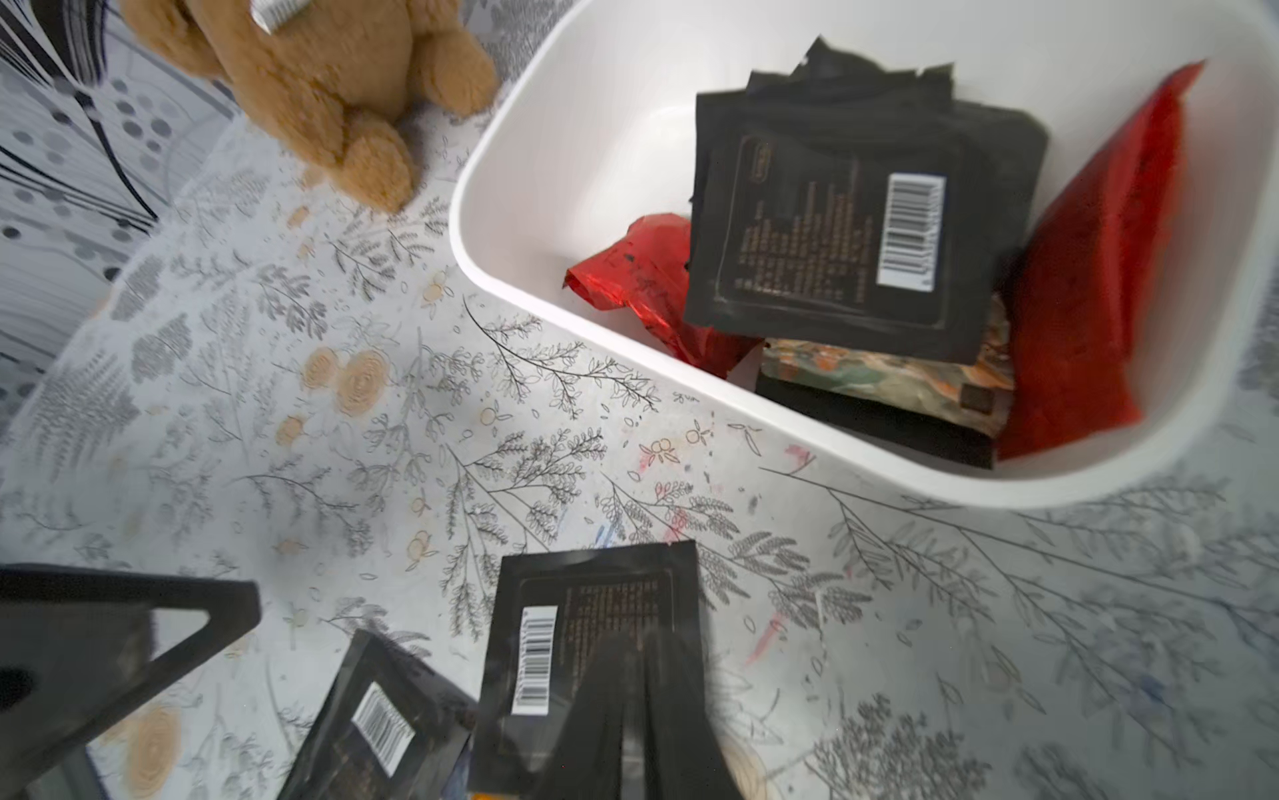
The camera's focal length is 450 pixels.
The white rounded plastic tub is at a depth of 24.0 cm.
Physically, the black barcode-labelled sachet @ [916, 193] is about 3.5 cm in length.
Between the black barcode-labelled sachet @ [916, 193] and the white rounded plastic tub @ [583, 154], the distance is 16.5 cm.
